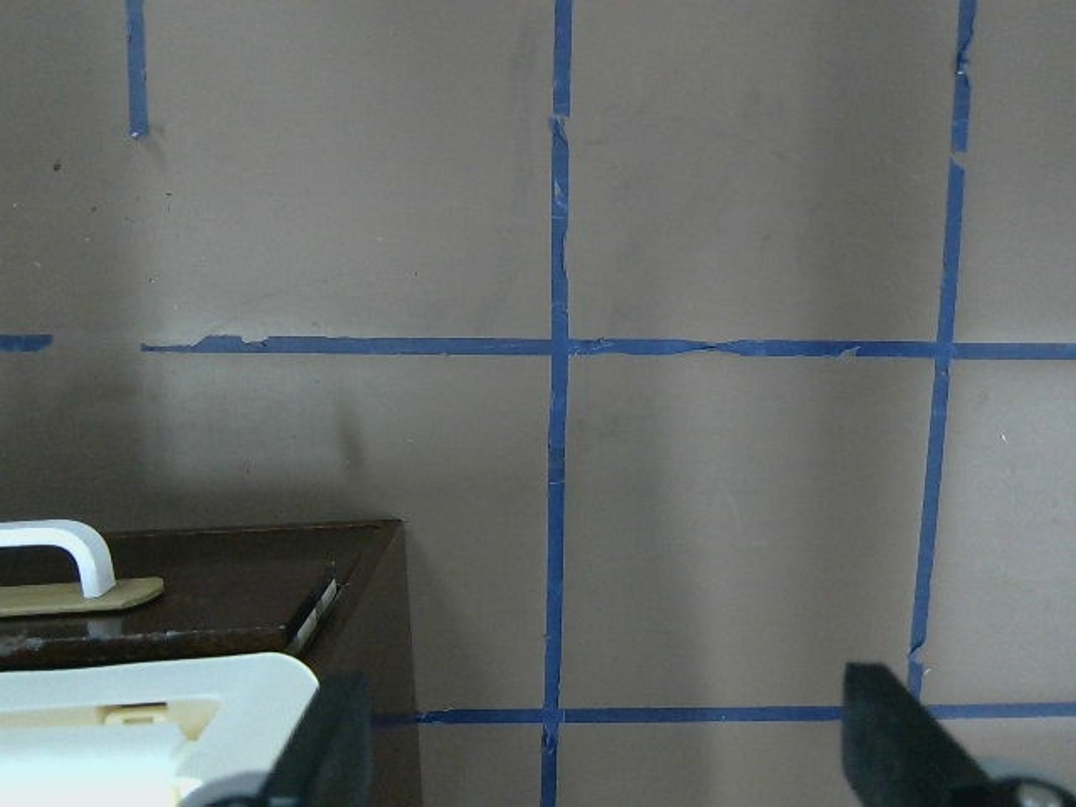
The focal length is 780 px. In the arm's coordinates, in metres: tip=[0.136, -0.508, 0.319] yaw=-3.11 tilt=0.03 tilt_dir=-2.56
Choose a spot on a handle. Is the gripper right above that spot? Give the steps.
Handle: pixel (73, 537)
Where the gripper would land: (550, 457)
Gap right in the picture ≈ -0.226 m
Gap up in the picture ≈ -0.016 m
Picture right, in the arm's axes = (cos(yaw), sin(yaw)) = (cos(-3.11), sin(-3.11)) = (-1.000, -0.032)
Picture up, in the arm's axes = (-sin(yaw), cos(yaw)) = (0.032, -1.000)
Move = gap right × picture right + gap up × picture up = -0.226 × (-1.000, -0.032) + (-0.016) × (0.032, -1.000) = (0.225, 0.023) m
Goal = tip + move = (0.136, -0.508) + (0.225, 0.023) = (0.361, -0.485) m
Length of the move = √(0.225² + 0.023²) = 0.226 m
Lined up (within 0.02 m)? 0.226 ≥ 0.02, so no
